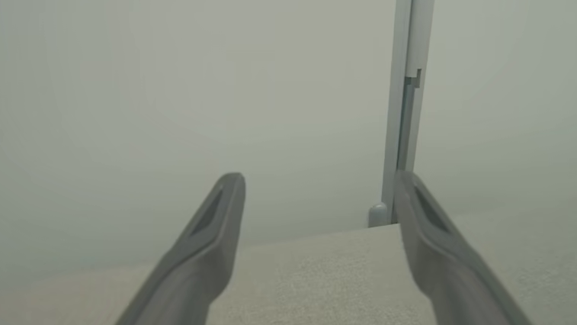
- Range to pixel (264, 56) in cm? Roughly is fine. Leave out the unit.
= 59
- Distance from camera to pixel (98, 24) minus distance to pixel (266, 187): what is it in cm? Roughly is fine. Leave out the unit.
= -14
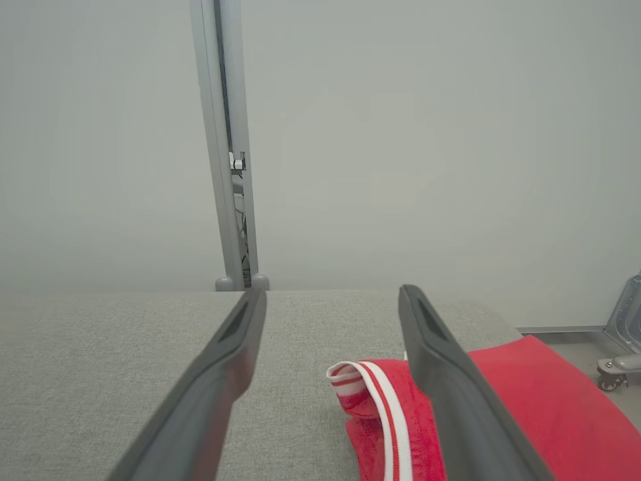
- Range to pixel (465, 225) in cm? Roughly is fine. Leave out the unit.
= 71
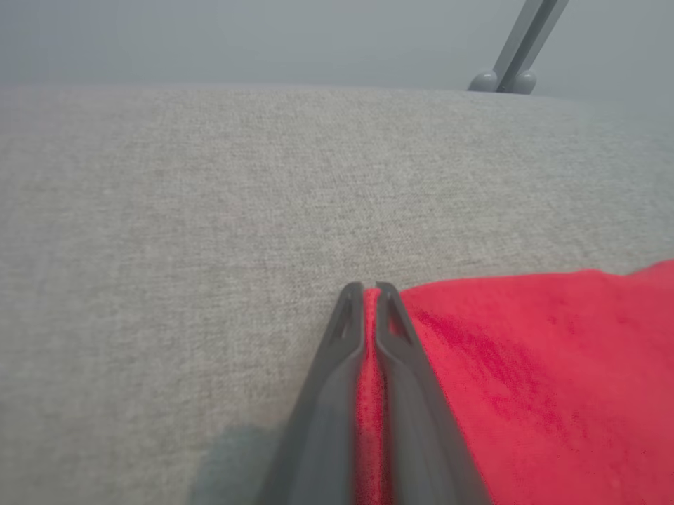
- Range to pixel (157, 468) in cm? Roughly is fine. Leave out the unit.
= 7
